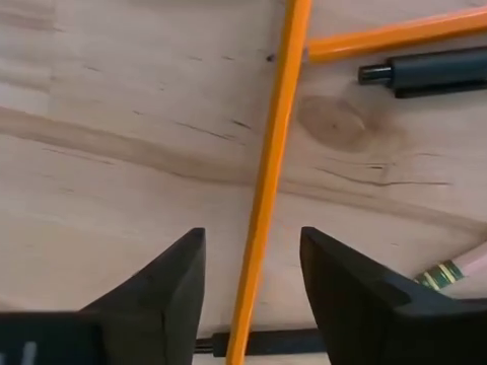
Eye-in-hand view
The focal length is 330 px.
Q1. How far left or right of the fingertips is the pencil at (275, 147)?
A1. Probably 0.006 m to the right.

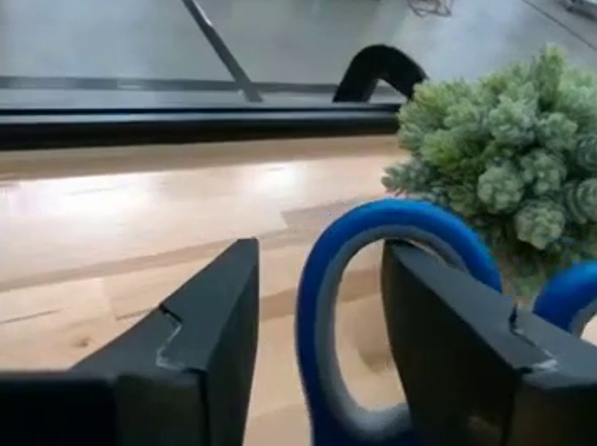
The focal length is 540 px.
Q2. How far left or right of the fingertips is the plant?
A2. Probably 0.111 m to the right.

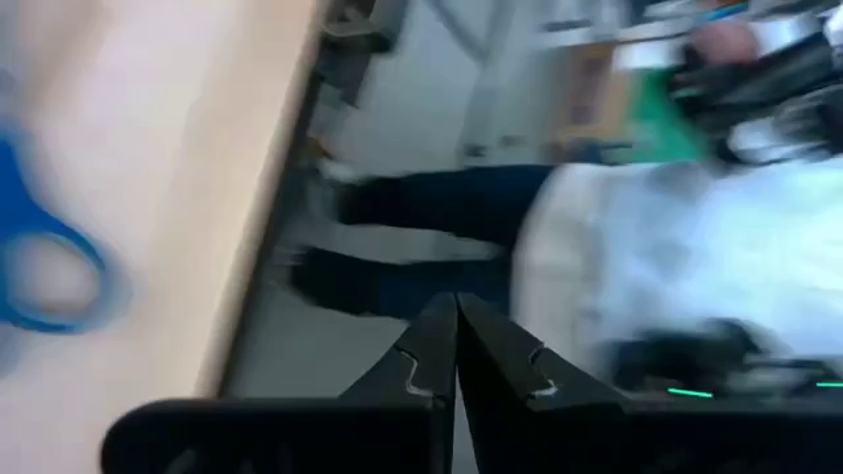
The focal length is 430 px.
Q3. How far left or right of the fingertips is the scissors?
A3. Probably 0.174 m to the left.

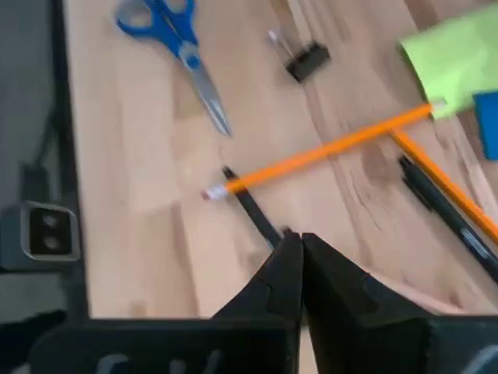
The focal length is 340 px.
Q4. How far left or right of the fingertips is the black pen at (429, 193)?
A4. Probably 0.093 m to the right.

